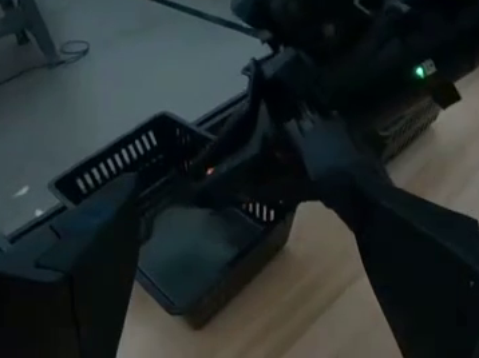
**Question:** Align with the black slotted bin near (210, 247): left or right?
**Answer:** Left

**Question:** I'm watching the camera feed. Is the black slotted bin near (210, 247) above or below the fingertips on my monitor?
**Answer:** Below

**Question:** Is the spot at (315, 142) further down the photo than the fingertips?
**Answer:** No

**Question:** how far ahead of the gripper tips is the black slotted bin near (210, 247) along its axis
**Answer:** About 6.5 inches

